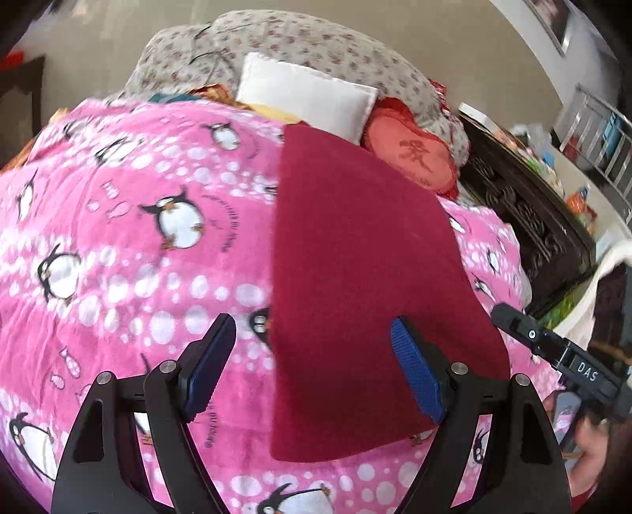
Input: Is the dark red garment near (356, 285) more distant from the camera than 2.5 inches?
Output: Yes.
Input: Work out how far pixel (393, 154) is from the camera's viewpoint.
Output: 26.7 inches.
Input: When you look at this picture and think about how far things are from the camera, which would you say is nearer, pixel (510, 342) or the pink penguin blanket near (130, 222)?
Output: The pink penguin blanket near (130, 222).
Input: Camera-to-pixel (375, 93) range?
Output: 25.0 inches.
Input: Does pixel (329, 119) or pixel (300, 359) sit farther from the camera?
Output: Pixel (329, 119).
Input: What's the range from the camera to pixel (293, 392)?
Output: 4.9 inches.
